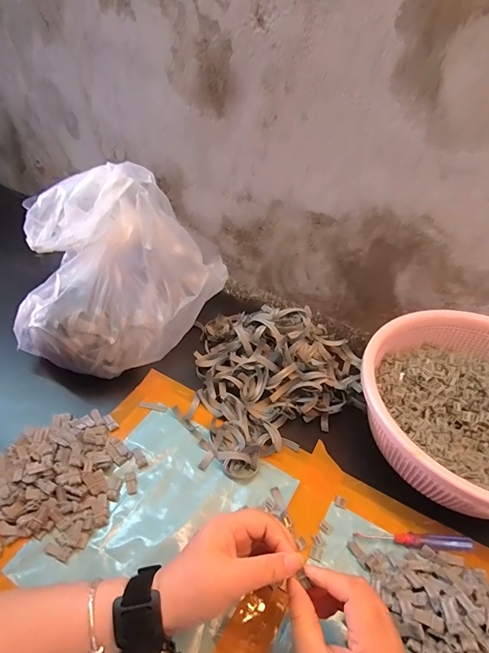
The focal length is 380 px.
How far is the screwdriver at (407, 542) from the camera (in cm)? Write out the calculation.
Opposite edges: (353, 536), (474, 545)
Real span across the view ≈ 12.7 cm
Apparent span = √((474 − 353)² + (545 − 536)²) = 121 px
Distance from the camera = focal length × real span ÷ apparent span = 380 × 12.7 ÷ 121 = 39.9 cm
